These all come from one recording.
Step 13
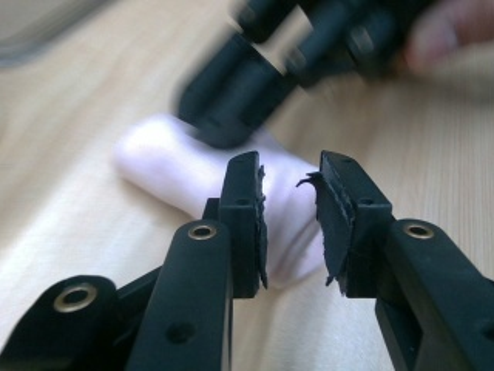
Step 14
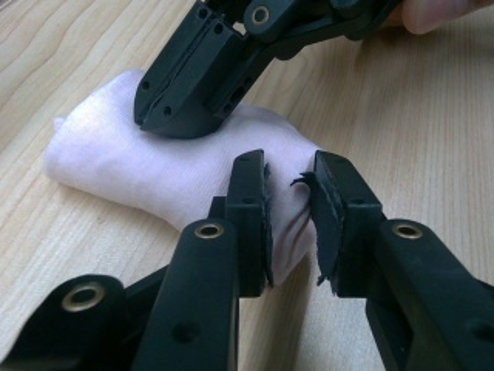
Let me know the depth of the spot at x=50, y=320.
0.054 m.

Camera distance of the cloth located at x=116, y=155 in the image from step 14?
0.106 m.

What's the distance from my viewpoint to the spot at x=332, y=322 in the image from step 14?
0.103 m.

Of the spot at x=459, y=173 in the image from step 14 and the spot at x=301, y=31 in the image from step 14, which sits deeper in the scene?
The spot at x=459, y=173 in the image from step 14.

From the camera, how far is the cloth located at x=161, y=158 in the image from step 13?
0.136 m.

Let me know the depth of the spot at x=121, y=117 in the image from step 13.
0.177 m.

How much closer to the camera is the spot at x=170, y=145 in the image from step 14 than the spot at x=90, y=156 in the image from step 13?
0.061 m.

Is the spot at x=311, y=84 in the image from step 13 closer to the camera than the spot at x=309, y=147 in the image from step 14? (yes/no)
No.

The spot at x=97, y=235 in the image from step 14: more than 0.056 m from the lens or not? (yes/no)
Yes.

